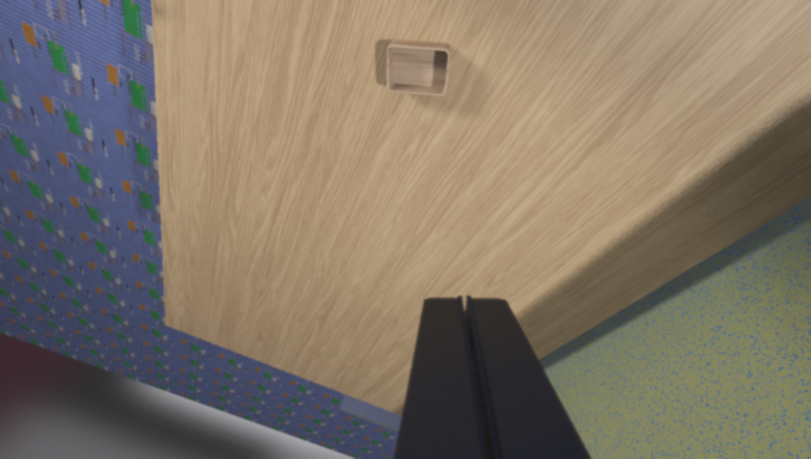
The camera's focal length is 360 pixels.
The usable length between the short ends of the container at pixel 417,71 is 6 cm.
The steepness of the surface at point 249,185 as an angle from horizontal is 0°.
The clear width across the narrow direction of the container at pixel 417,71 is 4 cm.
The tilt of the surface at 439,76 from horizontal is 0°.
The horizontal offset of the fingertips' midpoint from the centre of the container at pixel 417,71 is 8 cm.
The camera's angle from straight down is 42°.
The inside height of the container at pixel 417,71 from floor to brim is 2 cm.
